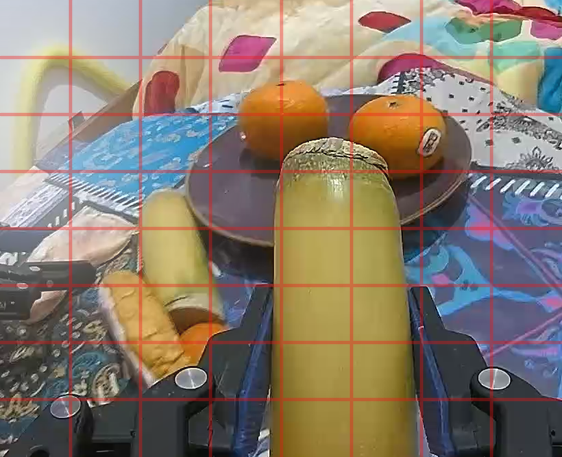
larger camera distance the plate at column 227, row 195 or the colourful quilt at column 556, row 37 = The colourful quilt
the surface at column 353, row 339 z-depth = 3.6 inches
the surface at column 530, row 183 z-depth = 9.4 inches
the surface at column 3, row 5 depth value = 38.0 inches
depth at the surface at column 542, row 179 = 9.3 inches
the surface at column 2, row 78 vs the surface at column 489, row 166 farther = The surface at column 2, row 78
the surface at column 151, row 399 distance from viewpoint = 2.9 inches
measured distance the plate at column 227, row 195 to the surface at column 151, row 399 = 8.7 inches
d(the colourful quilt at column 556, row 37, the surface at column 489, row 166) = 16.6 inches
